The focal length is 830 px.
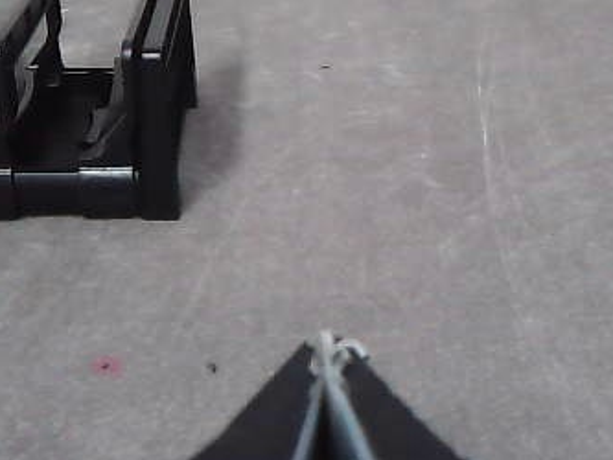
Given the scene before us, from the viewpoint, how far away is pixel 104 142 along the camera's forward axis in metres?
0.36

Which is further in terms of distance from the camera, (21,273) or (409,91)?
(409,91)

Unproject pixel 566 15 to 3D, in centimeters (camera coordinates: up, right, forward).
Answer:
(14.6, 17.7, 55.7)

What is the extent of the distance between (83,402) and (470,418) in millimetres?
126

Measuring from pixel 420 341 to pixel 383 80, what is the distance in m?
0.22

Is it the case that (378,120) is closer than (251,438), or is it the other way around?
(251,438)

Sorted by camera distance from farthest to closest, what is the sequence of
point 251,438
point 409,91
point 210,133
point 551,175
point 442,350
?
point 409,91, point 210,133, point 551,175, point 442,350, point 251,438

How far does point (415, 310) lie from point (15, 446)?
14.5 cm

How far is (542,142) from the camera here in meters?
0.42

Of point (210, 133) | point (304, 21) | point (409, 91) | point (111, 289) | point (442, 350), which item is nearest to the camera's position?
point (442, 350)

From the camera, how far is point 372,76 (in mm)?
479

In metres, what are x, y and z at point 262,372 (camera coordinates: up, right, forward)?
(-0.049, -0.015, 0.287)

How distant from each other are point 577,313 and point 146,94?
18.7 centimetres

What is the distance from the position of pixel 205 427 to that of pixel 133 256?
9.7 cm

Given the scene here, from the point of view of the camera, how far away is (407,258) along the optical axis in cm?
33.9

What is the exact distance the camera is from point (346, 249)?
0.34 metres

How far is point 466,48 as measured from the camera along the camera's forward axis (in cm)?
51.2

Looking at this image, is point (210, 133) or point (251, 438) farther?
point (210, 133)

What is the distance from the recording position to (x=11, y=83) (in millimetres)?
362

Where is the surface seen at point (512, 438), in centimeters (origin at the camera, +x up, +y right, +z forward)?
(-6.6, 6.5, 26.3)

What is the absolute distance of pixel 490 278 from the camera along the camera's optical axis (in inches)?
12.88

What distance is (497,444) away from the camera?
0.857 feet

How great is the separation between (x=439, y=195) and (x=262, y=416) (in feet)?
0.93
